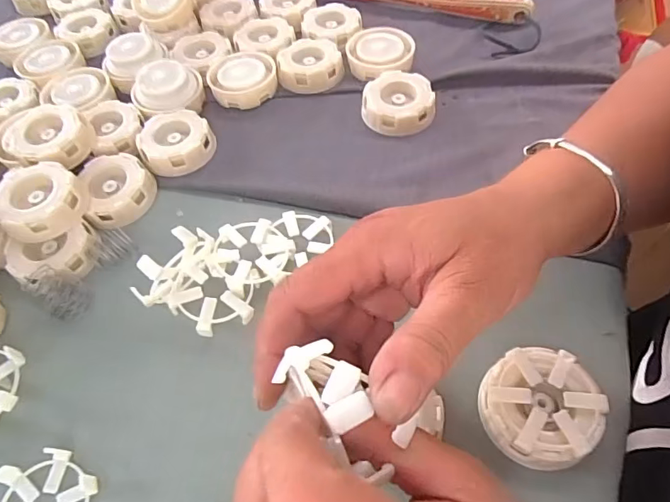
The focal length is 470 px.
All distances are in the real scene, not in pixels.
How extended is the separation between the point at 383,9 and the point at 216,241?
34.0cm

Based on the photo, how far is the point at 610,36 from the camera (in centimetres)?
45.6

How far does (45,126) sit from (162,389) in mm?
239

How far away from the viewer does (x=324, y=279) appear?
0.643ft

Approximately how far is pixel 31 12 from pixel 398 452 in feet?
1.998

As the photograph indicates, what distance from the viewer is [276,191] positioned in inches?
14.64

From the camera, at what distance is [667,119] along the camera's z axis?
276 mm

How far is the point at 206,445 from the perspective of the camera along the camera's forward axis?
273mm

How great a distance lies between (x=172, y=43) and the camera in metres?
0.462

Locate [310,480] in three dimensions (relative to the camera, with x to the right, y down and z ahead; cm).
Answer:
(-0.7, 6.3, 12.8)

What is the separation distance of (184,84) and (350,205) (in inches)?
7.31

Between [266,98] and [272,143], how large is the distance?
56mm

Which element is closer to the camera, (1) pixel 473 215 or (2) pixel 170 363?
(1) pixel 473 215

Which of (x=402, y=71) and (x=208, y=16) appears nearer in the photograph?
(x=402, y=71)

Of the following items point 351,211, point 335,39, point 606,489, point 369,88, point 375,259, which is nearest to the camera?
point 375,259

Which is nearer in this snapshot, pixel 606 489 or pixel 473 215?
pixel 473 215

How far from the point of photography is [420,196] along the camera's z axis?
37.2 cm

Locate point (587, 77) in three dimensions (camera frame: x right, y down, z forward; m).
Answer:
(0.227, -0.156, 0.421)

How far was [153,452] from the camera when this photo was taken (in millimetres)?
271

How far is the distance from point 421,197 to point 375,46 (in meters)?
0.169

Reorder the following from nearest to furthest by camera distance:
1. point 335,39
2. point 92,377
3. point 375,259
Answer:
point 375,259
point 92,377
point 335,39

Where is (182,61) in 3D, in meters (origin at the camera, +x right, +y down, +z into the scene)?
(-0.145, -0.181, 0.447)

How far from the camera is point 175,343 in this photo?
1.002 ft
